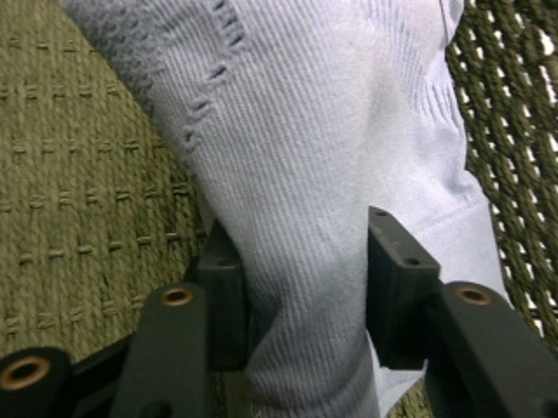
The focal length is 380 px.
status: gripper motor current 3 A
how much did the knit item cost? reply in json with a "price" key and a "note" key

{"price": null, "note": "can't tell the price from a photo"}

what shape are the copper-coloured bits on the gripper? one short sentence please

they're round, like little rings.

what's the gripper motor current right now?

3 A

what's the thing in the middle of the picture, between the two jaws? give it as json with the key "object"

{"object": "pale blue ribbed knit fabric item"}

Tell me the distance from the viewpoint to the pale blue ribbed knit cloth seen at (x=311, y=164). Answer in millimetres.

74

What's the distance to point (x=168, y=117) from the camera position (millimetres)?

77

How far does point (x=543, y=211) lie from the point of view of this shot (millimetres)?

175

